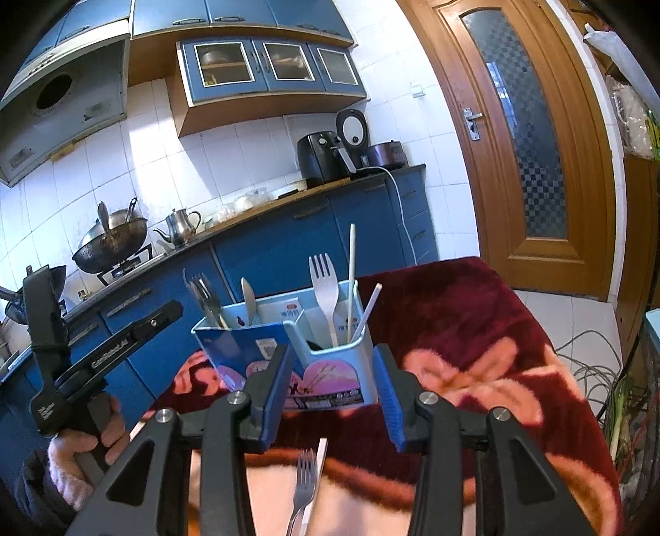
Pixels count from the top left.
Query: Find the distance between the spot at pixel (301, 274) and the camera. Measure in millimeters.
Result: Around 862 millimeters.
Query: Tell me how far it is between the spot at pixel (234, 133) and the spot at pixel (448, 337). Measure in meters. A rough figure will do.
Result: Around 1.35 meters.
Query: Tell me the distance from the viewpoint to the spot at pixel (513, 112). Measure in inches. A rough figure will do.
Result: Around 30 inches.
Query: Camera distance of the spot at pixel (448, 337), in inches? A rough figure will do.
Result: Around 11 inches.
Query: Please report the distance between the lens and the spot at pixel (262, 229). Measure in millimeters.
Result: Around 748 millimeters.
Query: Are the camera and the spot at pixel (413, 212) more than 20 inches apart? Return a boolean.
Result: True
